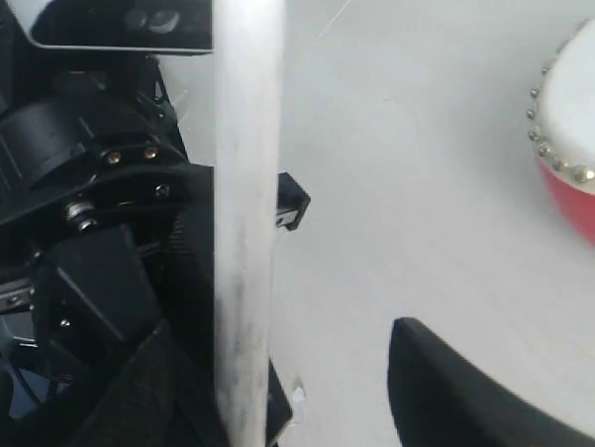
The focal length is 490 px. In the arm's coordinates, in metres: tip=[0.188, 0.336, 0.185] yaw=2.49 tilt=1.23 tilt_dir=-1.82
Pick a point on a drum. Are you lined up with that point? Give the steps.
Drum: pixel (561, 114)
Where the gripper would land if lowered straight down: (284, 354)
Error right in the picture ≈ 0.068 m
Error up in the picture ≈ 0.126 m
Picture right, in the arm's axes = (cos(yaw), sin(yaw)) = (cos(2.49), sin(2.49)) = (-0.795, 0.606)
Picture up, in the arm's axes = (-sin(yaw), cos(yaw)) = (-0.606, -0.795)
Move = error right · picture right + error up · picture up = 0.068 · (-0.795, 0.606) + 0.126 · (-0.606, -0.795) = (-0.130, -0.059) m
Target = tip + move = (0.188, 0.336) + (-0.130, -0.059) = (0.058, 0.277) m
Length of the move = √((-0.130)² + (-0.059)²) = 0.143 m
Lined up (within 0.02 m)? 0.143 ≥ 0.02, so no
